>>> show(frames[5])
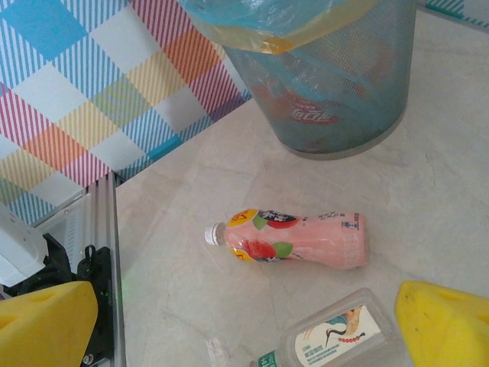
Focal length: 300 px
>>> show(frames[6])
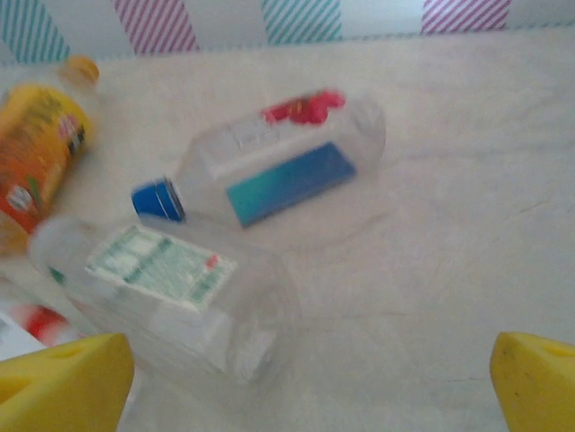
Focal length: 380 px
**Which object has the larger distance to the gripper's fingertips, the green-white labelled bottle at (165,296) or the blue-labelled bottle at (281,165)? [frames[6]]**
The blue-labelled bottle

